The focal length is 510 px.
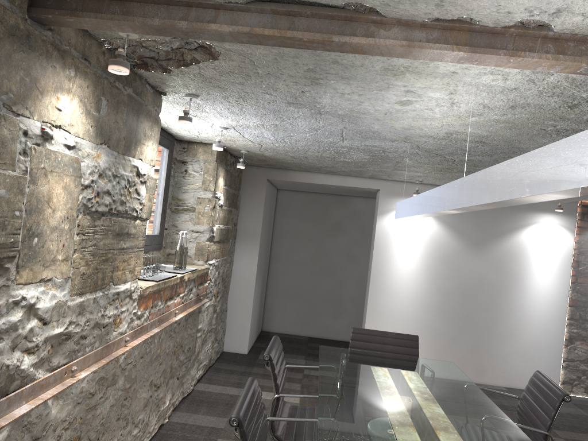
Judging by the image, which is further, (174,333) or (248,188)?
(248,188)

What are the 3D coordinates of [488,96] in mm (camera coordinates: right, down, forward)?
(841, -538, 2202)

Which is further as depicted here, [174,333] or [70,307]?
[174,333]

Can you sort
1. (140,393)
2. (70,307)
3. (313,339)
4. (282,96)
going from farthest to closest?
1. (313,339)
2. (140,393)
3. (282,96)
4. (70,307)

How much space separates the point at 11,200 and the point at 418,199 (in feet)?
6.15

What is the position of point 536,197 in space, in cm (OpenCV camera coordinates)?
(59, -6, 124)

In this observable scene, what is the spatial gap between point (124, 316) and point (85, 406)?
1.57 feet

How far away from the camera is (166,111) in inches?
130

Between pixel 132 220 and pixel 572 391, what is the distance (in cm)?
493

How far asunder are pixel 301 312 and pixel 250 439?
540 cm

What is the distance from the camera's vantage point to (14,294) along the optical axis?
164 cm

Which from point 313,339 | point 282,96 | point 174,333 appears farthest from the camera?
point 313,339

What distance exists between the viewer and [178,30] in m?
1.59

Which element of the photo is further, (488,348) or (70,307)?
(488,348)

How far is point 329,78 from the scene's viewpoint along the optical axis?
2.20m

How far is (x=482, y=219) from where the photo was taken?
5.69m

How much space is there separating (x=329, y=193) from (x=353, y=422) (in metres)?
5.17

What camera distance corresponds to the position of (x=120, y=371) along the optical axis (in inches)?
106

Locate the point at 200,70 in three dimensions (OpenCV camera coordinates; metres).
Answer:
(-0.43, -0.68, 2.32)

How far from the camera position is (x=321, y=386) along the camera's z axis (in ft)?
8.43

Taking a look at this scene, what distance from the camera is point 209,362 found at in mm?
5048

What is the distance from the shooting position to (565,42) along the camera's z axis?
1530 mm

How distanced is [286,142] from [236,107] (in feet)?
3.47
